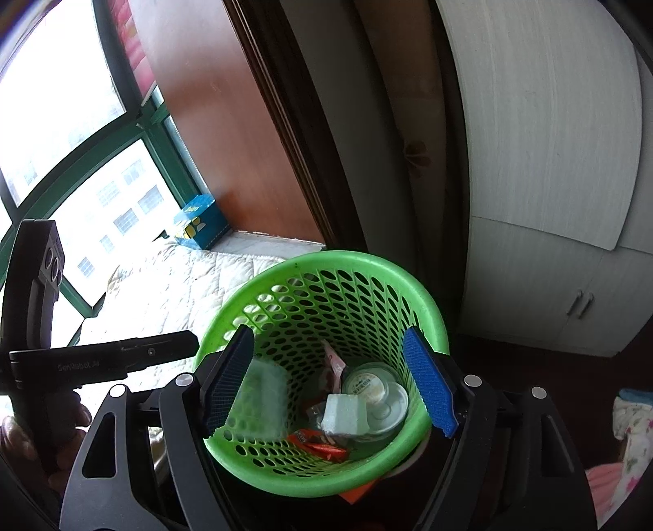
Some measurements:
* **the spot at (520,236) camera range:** 41.8 centimeters
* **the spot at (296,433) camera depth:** 29.3 centimeters
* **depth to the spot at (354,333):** 39.2 centimeters
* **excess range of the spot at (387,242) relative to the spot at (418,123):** 12.6 centimeters
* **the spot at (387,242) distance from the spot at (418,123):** 29.6 centimeters
